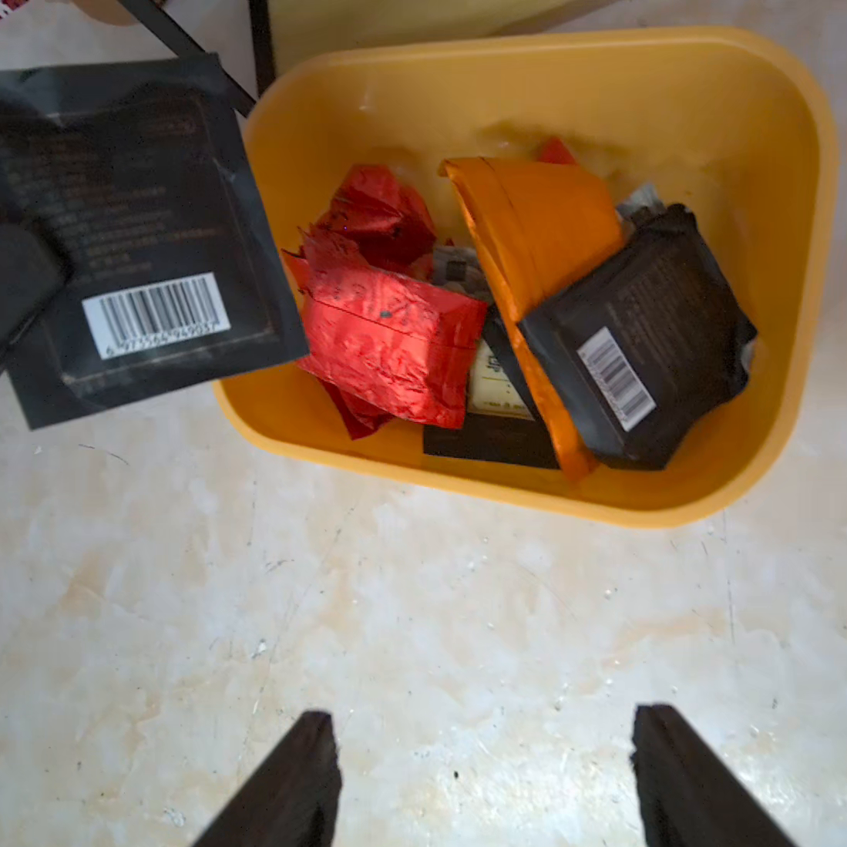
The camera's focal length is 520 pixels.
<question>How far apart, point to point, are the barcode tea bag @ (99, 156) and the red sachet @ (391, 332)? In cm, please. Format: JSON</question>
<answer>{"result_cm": 10.5}</answer>
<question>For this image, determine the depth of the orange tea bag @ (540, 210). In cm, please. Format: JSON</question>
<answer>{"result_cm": 20.7}</answer>
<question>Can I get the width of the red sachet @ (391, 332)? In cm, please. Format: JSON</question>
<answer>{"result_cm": 7.4}</answer>
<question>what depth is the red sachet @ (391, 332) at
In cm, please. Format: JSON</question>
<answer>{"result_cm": 21.8}</answer>
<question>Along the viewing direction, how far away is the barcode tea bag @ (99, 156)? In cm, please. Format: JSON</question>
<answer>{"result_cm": 14.7}</answer>
